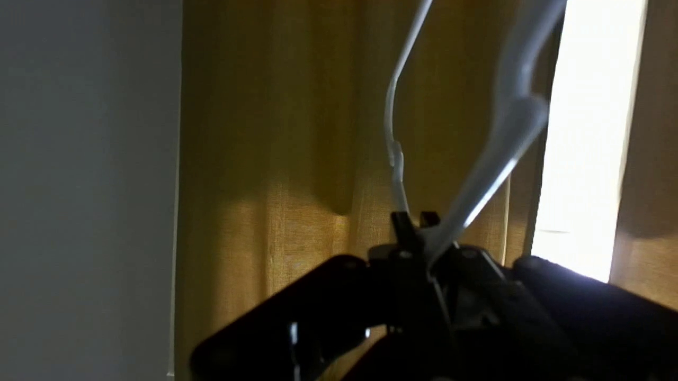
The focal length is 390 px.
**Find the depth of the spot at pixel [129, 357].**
Around 119.4 cm.

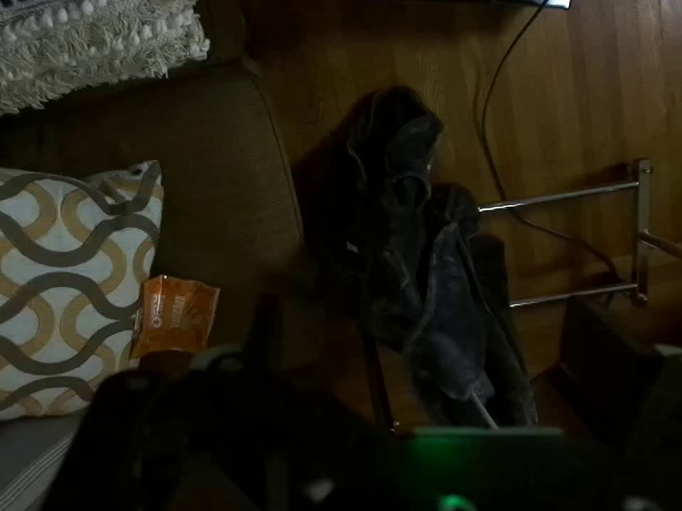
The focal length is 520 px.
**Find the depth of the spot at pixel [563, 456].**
Around 9.2 cm.

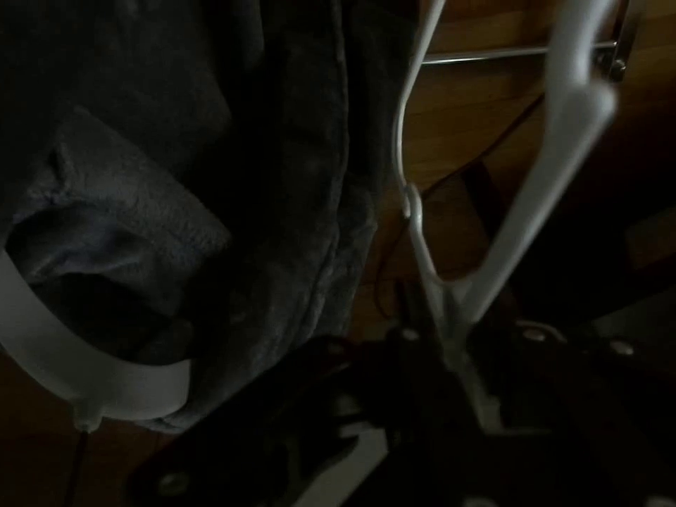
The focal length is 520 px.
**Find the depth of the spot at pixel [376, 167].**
Around 49.3 cm.

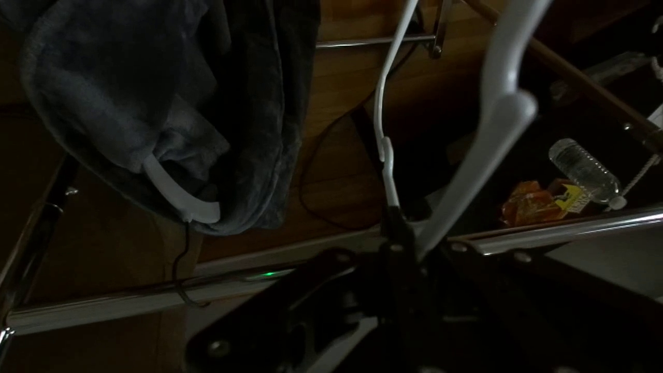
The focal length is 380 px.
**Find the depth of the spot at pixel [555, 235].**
Around 36.6 cm.

